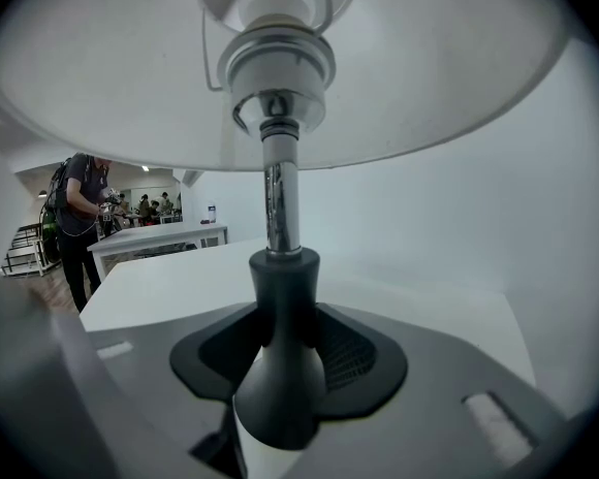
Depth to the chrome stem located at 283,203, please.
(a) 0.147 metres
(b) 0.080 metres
b
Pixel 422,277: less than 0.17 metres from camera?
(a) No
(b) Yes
a
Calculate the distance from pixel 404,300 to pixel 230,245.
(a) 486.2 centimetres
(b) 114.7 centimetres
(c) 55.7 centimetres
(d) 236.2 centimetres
c
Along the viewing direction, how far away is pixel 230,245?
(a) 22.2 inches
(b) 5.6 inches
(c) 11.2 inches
a
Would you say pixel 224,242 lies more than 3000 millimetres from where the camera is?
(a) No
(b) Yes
a
